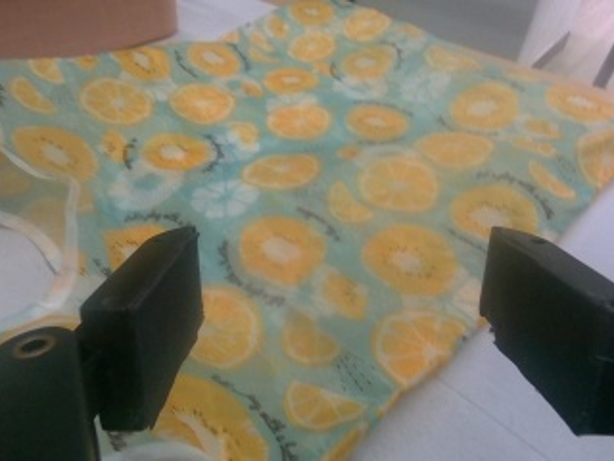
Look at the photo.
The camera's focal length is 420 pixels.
Question: Estimate how far from the lens the spot at (415, 104) is. In mm, please.
Answer: Approx. 327mm.

Question: Please determine how far apart the spot at (398, 273) and the spot at (511, 346) are. In mm, please.
Answer: Approx. 123mm.

Question: camera to the spot at (242, 390) distance pls
In mm, please.
Answer: Approx. 165mm.

Question: How far does the spot at (242, 390) sit from the spot at (415, 104) in mm?
Answer: Approx. 254mm.

Question: Quick check: how far is the spot at (137, 423) from the spot at (336, 31) in mm?
Answer: Approx. 409mm.

Question: Can you tell how far the spot at (336, 31) is from the camera in mm?
Answer: Approx. 406mm.

Question: What's the depth to the spot at (137, 423) in mm?
Answer: Approx. 72mm.

